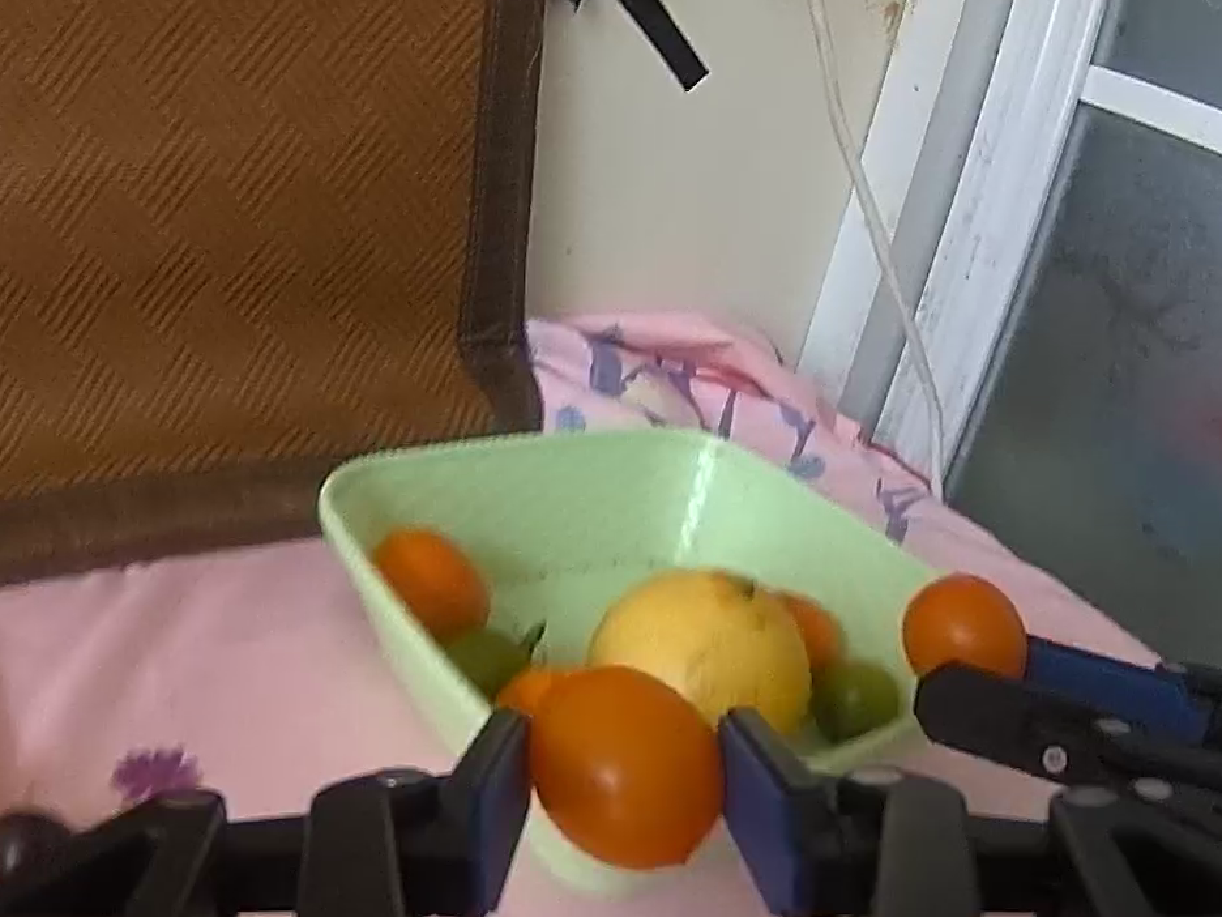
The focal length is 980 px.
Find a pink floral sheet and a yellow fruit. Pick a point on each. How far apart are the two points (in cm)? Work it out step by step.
Pink floral sheet: pixel (119, 653), depth: about 26.9 cm
Yellow fruit: pixel (703, 647), depth: about 25.1 cm
Gap in the image plane: about 17.8 cm
Depth gap = 26.9 - 25.1 = 1.8 cm
Straight-line distance = sqrt(gap in the image plane^2 + depth gap^2) = sqrt(17.8^2 + 1.8^2) = 17.9 cm
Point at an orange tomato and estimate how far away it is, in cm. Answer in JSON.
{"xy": [624, 764], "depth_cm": 14.1}
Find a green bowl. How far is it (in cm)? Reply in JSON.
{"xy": [563, 497], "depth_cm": 35.5}
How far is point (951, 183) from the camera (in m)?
0.563
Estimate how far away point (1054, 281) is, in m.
0.525
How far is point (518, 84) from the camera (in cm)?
40.7
